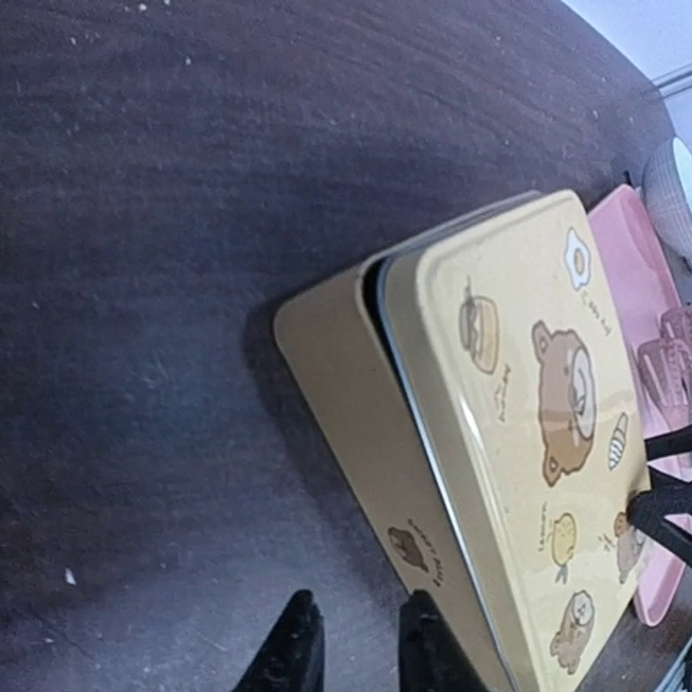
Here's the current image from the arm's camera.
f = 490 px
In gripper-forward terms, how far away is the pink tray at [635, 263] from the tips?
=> Around 28.4 cm
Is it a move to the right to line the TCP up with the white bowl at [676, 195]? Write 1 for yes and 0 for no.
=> 1
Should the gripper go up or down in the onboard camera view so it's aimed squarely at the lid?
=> Up
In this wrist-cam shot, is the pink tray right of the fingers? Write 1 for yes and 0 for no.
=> 1
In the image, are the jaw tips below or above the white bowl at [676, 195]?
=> Below
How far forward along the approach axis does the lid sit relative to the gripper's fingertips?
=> Around 6.2 cm
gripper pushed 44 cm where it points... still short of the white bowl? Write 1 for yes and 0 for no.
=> 0
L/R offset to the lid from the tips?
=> Right 3.8 cm
